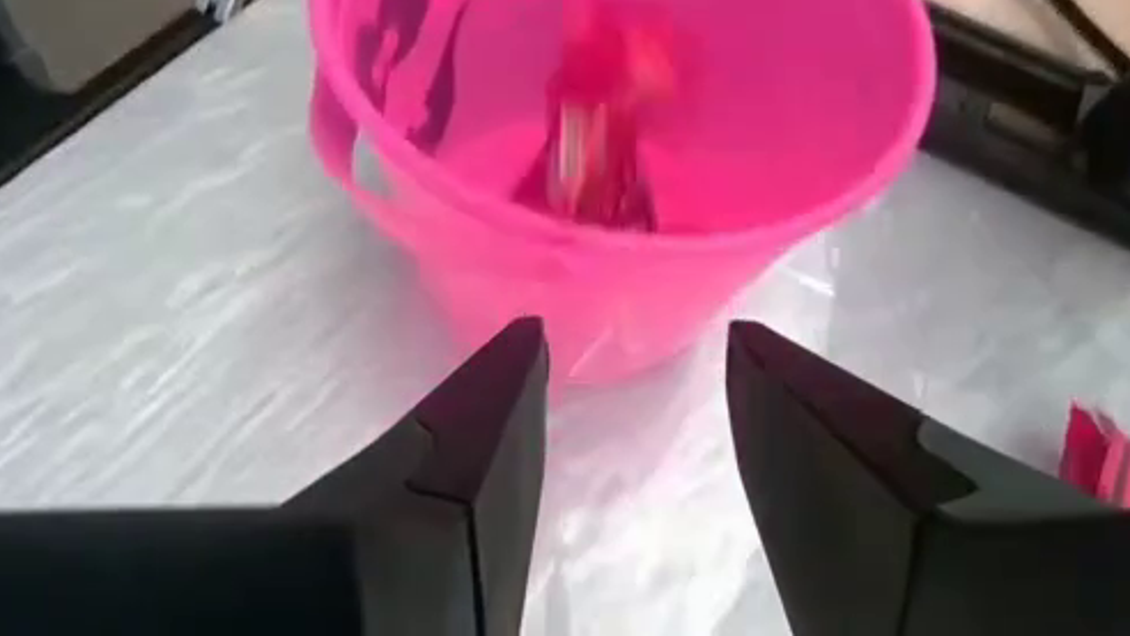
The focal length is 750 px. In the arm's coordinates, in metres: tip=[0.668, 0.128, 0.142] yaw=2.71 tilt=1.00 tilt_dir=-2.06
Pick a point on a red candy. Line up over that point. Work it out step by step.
Red candy: at (600, 132)
Going straight down, the gripper lands at: (557, 559)
Offset right in the picture ≈ 0.009 m
Offset up in the picture ≈ 0.125 m
Picture right, in the arm's axes = (cos(yaw), sin(yaw)) = (cos(2.71), sin(2.71)) = (-0.908, 0.418)
Picture up, in the arm's axes = (-sin(yaw), cos(yaw)) = (-0.418, -0.908)
Move = offset right * picture right + offset up * picture up = 0.009 * (-0.908, 0.418) + 0.125 * (-0.418, -0.908) = (-0.060, -0.110) m
Goal = tip + move = (0.668, 0.128) + (-0.060, -0.110) = (0.608, 0.018) m
Distance to move = sqrt((-0.060)^2 + (-0.110)^2) = 0.125 m
Already lined up (within 0.02 m)? 0.125 >= 0.02, so no
